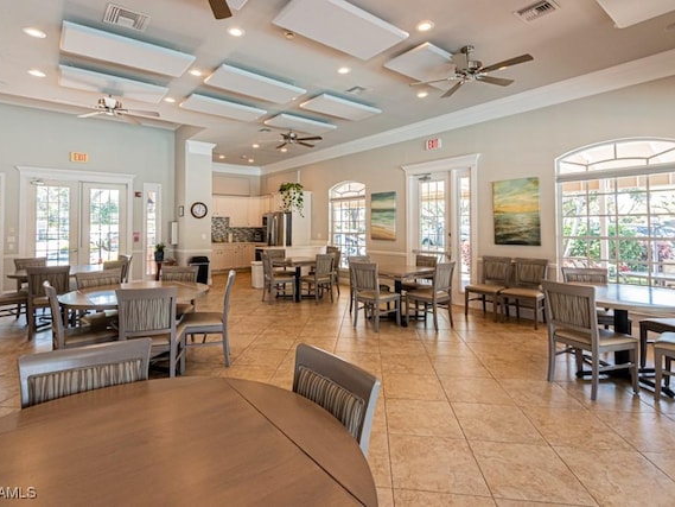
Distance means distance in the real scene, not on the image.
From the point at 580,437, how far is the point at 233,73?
493 cm

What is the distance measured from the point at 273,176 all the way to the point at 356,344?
8266mm

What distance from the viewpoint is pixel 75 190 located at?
7.74 m

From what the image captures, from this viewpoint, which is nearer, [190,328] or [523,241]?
[190,328]

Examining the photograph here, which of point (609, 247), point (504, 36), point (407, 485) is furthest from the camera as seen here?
point (609, 247)

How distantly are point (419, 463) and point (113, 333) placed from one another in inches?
107

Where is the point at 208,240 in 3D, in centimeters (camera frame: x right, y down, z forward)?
(-307, -31, 888)

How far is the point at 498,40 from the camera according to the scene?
4.07 m

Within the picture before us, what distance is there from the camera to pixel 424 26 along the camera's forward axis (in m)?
3.78

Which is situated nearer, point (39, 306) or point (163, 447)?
point (163, 447)

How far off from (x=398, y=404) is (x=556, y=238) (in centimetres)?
402

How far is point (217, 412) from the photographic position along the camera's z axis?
121 cm

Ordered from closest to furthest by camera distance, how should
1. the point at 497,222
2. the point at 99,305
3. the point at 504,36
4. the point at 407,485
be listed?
the point at 407,485 → the point at 99,305 → the point at 504,36 → the point at 497,222

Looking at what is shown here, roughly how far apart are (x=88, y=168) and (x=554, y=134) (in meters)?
8.69

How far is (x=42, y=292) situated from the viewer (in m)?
4.67

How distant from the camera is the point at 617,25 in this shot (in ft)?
11.2

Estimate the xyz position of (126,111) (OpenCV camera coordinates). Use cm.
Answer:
(-310, -209, 548)

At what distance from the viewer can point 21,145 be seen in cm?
711

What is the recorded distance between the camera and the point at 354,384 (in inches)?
49.7

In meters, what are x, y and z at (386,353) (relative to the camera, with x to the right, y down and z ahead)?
(0.54, 1.11, 4.18)

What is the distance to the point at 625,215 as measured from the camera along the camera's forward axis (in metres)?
5.03

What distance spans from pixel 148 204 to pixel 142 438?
862 cm

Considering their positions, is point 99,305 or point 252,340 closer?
point 99,305
